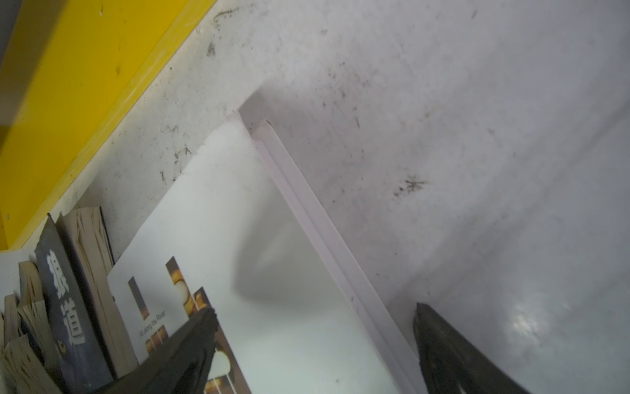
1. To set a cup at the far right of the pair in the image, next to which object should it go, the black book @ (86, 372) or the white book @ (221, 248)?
the white book
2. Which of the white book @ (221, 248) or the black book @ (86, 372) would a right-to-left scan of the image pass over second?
the black book
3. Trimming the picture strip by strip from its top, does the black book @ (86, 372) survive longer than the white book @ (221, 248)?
yes
